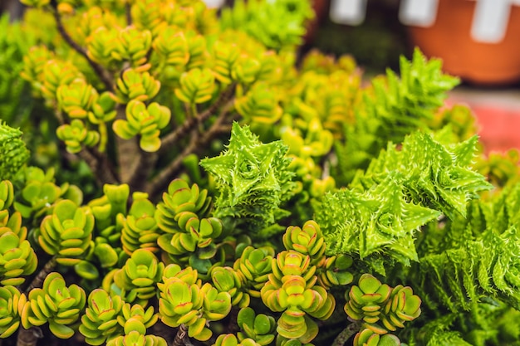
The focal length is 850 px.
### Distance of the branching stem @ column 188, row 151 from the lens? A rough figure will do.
31 in

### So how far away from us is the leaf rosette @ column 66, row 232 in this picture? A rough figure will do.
24 in

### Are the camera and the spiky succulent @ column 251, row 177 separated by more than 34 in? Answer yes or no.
no

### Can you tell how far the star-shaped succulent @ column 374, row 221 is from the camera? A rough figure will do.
22 in

